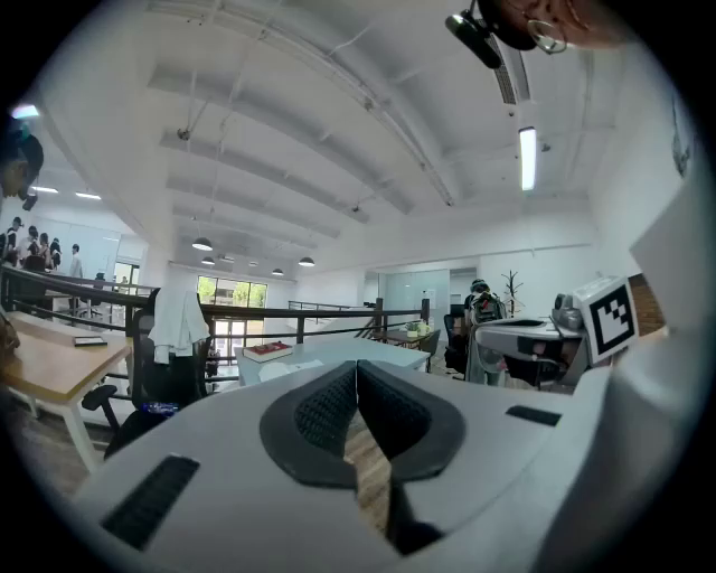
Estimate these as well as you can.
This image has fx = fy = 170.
Prompt: Does this frame include the table? Return a boolean.
Response: True

Prompt: Which is closer to where the photo was taken from, the red book or the spot at pixel [361, 243]? Not visible? Then just say 'can't see it'.
Response: The red book.

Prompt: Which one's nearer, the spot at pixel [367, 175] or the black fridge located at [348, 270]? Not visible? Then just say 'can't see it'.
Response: can't see it

Prompt: Depth of the spot at pixel [386, 237] from the viewer?
Response: 4.97 metres.

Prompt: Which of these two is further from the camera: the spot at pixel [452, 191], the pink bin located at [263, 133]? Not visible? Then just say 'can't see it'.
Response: can't see it

